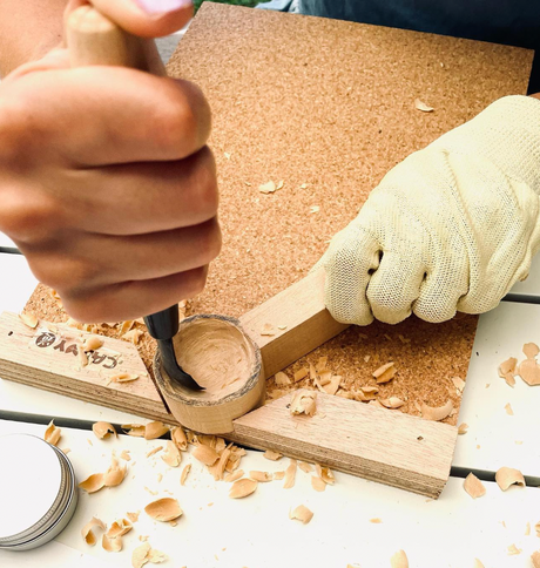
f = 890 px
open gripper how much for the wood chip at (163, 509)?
I'd put it at 12 millimeters.
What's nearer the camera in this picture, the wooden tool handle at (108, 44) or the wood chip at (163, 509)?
The wooden tool handle is the nearer one.
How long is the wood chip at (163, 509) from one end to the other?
It measures roughly 18 millimeters.
